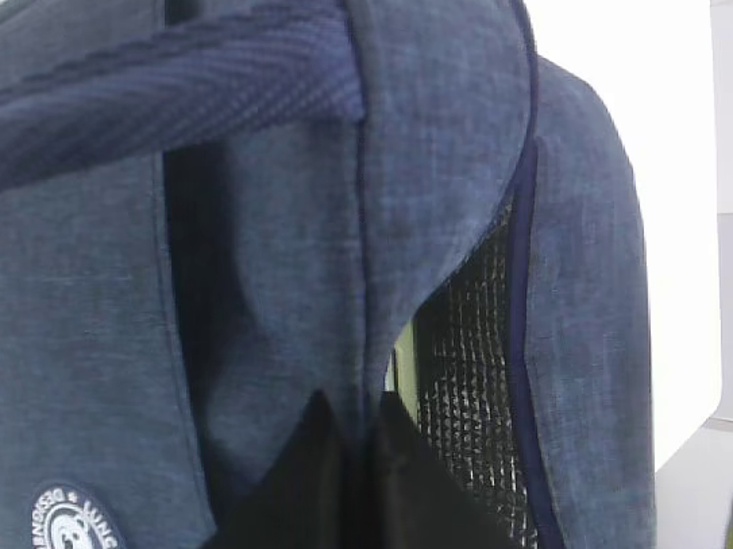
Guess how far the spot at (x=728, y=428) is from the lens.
996mm
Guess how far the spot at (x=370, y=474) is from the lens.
96mm
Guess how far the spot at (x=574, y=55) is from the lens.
538mm
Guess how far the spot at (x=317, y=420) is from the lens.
103mm
